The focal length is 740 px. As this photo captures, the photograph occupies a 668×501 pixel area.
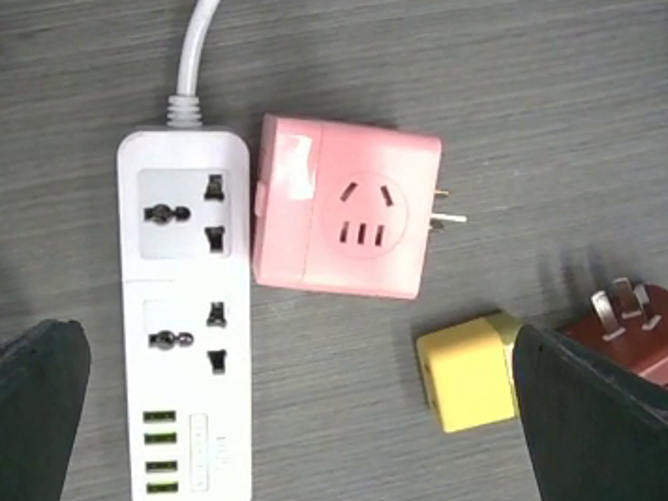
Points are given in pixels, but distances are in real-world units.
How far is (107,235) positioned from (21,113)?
59 millimetres

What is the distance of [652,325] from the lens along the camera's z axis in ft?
1.021

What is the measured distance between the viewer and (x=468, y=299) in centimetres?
33.6

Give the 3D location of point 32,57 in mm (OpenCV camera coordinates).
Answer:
(-118, -75, 283)

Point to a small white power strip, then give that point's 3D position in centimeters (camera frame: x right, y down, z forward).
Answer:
[186,338], at (-5.7, 3.4, 28.5)

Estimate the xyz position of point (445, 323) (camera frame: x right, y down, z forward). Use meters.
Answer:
(0.050, 0.033, 0.336)

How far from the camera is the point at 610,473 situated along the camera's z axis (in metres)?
0.104

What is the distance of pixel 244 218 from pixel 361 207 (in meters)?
0.049

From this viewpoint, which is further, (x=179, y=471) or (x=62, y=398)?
(x=179, y=471)

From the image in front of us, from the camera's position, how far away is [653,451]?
91mm

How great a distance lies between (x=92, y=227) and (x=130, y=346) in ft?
0.176

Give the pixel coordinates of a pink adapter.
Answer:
(344, 209)

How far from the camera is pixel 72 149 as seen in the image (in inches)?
11.54

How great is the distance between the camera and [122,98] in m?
0.293

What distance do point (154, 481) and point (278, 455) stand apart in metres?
0.062

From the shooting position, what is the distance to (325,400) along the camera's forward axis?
334 millimetres

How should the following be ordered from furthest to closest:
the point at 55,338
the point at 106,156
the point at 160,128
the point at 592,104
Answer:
the point at 592,104, the point at 106,156, the point at 160,128, the point at 55,338

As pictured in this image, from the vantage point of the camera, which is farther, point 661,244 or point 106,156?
point 661,244

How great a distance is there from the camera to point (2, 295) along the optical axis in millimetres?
300
